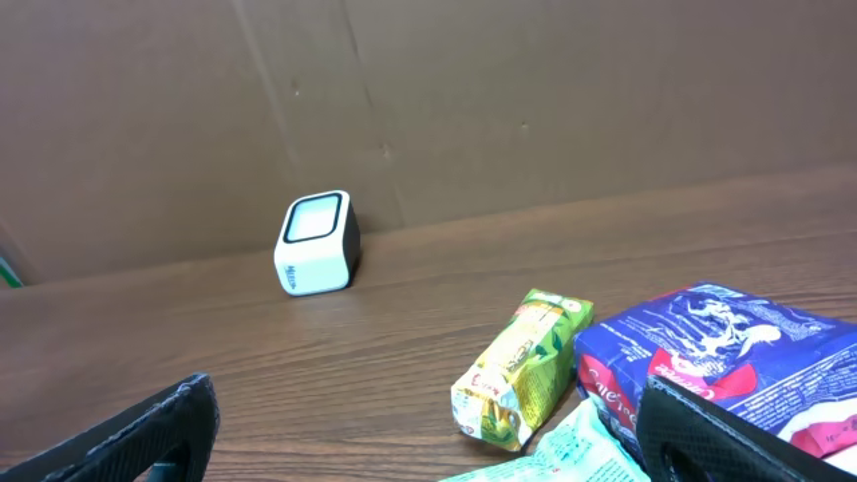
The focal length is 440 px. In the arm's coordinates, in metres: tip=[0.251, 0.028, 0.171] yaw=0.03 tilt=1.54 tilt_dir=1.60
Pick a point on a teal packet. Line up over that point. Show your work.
Teal packet: pixel (579, 454)
Going straight down, the gripper lands: below the picture
Gap right in the picture ≈ 0.052 m
Gap up in the picture ≈ 0.092 m
Picture right, in the arm's axes = (cos(yaw), sin(yaw)) = (cos(0.03), sin(0.03)) = (1.000, 0.030)
Picture up, in the arm's axes = (-sin(yaw), cos(yaw)) = (-0.030, 1.000)
Move = gap right · picture right + gap up · picture up = 0.052 · (1.000, 0.030) + 0.092 · (-0.030, 1.000) = (0.049, 0.094) m
New position = tip + move = (0.251, 0.028) + (0.049, 0.094) = (0.300, 0.122) m
Length of the move = √(0.049² + 0.094²) = 0.106 m
Lined up to begin with (within 0.02 m)? 0.106 ≥ 0.02, so no
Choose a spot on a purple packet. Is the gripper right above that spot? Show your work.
Purple packet: pixel (759, 355)
Going straight down, the gripper lands: below the picture
Gap right in the picture ≈ 0.141 m
Gap up in the picture ≈ 0.090 m
Picture right, in the arm's axes = (cos(yaw), sin(yaw)) = (cos(0.03), sin(0.03)) = (1.000, 0.030)
Picture up, in the arm's axes = (-sin(yaw), cos(yaw)) = (-0.030, 1.000)
Move = gap right · picture right + gap up · picture up = 0.141 · (1.000, 0.030) + 0.090 · (-0.030, 1.000) = (0.138, 0.094) m
New position = tip + move = (0.251, 0.028) + (0.138, 0.094) = (0.389, 0.122) m
Length of the move = √(0.138² + 0.094²) = 0.167 m
Lined up (within 0.02 m)? 0.167 ≥ 0.02, so no
